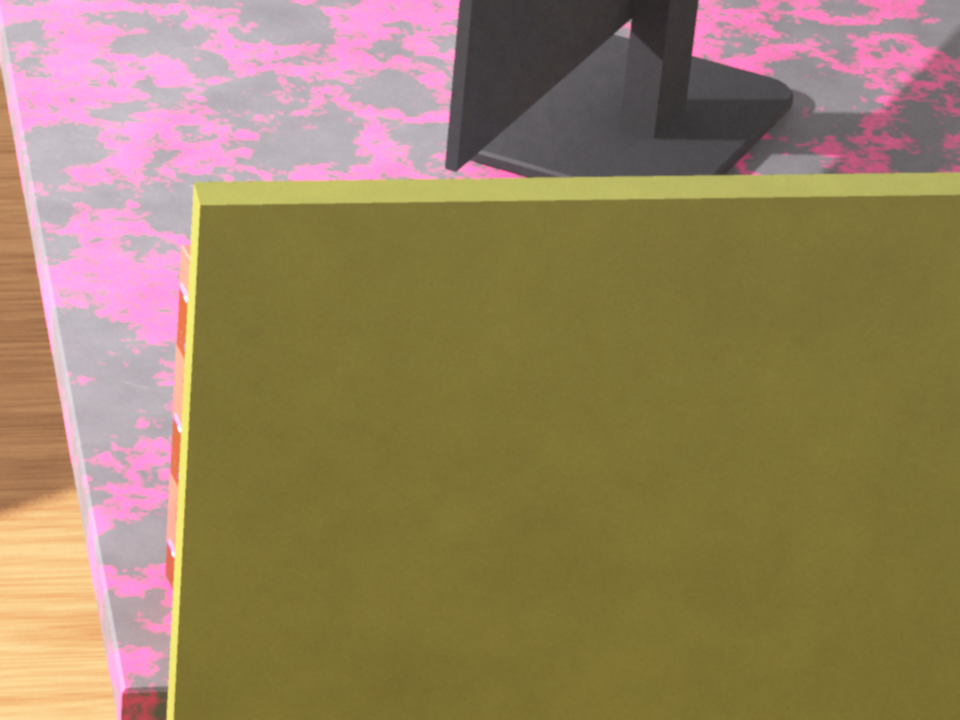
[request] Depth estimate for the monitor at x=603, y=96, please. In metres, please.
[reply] approximately 2.56 m
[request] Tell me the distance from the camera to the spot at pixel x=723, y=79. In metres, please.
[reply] approximately 2.60 m
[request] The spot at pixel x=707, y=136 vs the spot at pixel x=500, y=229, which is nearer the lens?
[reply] the spot at pixel x=500, y=229
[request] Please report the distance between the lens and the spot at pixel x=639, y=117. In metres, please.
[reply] approximately 2.51 m
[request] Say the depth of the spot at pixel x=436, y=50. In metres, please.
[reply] approximately 2.62 m
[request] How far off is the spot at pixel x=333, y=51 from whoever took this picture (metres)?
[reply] approximately 2.61 m
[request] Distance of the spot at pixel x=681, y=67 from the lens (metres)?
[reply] approximately 2.52 m
